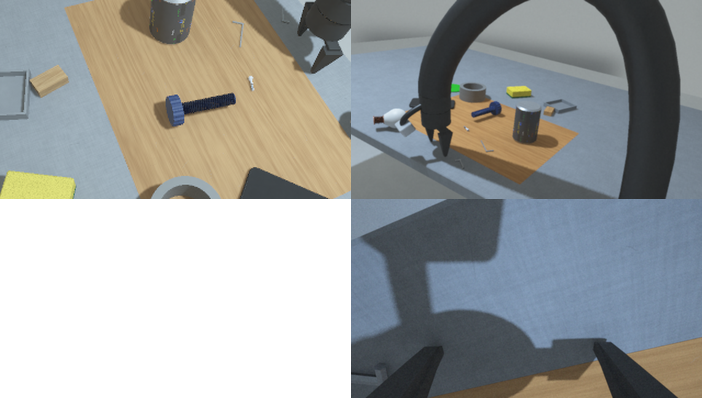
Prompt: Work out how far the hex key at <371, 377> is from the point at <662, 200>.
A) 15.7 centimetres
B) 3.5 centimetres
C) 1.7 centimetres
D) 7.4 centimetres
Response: A

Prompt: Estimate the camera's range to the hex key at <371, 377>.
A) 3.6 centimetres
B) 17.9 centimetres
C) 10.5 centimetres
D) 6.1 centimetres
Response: C

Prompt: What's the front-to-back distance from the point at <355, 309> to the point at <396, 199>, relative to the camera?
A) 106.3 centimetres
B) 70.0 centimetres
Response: B

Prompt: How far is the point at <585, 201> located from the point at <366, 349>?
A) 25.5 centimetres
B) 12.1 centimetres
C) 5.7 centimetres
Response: B

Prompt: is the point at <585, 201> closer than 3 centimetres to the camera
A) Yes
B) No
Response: B

